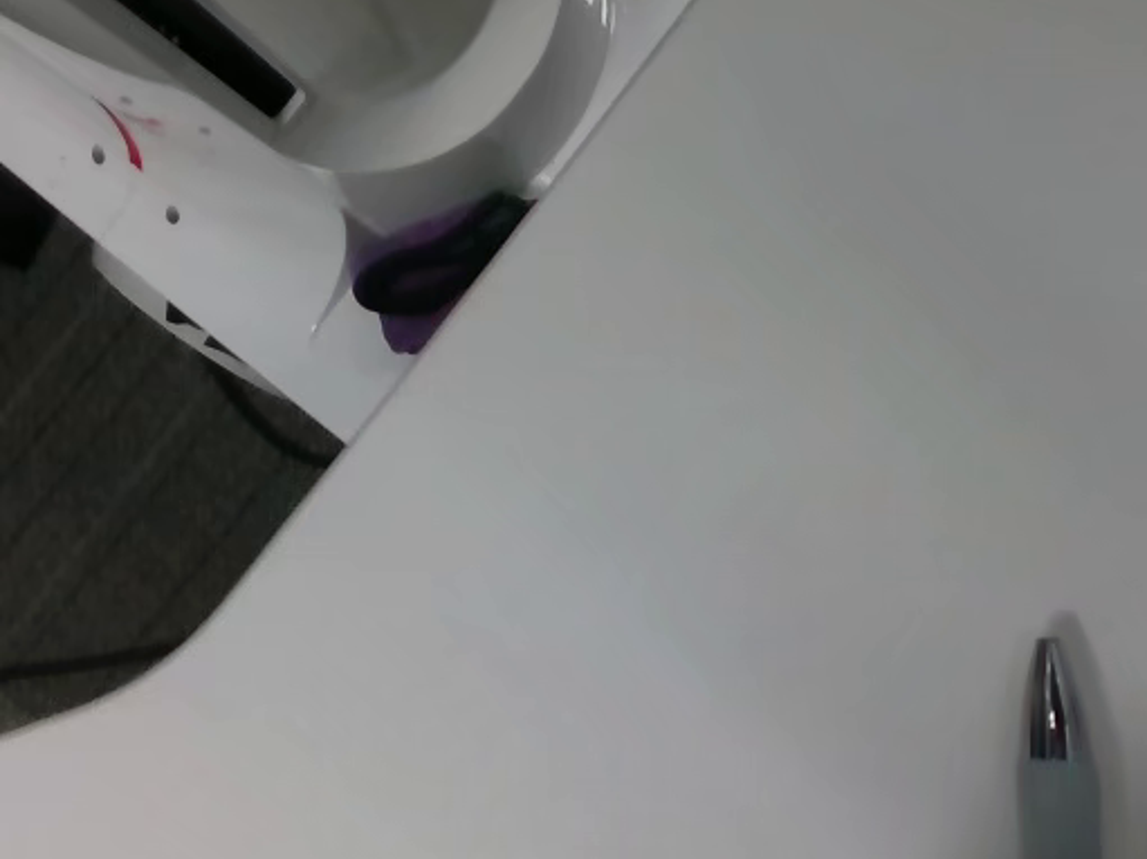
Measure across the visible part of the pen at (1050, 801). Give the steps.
Physical size: about 1.1 cm
Edges: (1019, 802), (1098, 801)
Size in the image = sqrt((1098 - 1019)^2 + (802 - 801)^2) = 79 px
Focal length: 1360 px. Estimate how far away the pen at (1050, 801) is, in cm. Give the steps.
Depth = focal length * physical size / size in the image = 1360 * 1.1 / 79 = 18.9 cm
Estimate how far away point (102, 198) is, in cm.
76.7
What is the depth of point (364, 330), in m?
0.73
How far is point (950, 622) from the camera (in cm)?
19.7
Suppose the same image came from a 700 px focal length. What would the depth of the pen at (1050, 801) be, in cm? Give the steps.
Depth = focal length * physical size / size in the image = 700 * 1.1 / 79 = 9.7 cm
